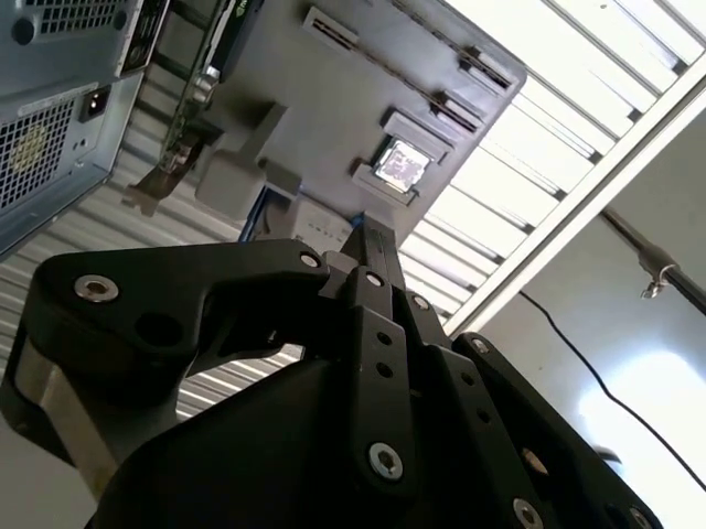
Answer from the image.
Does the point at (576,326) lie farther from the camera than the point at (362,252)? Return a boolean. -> True
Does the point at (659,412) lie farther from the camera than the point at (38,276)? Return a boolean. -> True
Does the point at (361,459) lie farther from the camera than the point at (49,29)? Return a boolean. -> False
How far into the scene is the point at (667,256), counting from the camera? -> 20.3 inches.
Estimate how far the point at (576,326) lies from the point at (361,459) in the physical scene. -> 64.3 inches.
